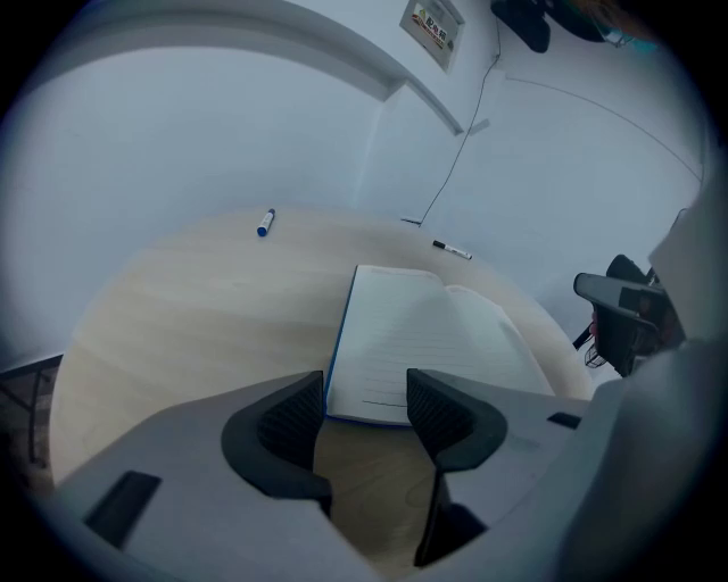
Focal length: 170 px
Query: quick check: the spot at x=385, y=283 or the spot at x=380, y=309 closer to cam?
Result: The spot at x=380, y=309, it seems.
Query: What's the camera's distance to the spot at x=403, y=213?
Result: It's roughly 1.173 m from the lens.
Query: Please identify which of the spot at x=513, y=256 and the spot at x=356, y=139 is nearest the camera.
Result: Should be the spot at x=356, y=139.
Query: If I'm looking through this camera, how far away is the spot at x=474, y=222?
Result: Somewhere near 1.143 m.
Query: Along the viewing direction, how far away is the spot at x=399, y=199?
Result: The depth is 1.074 m.
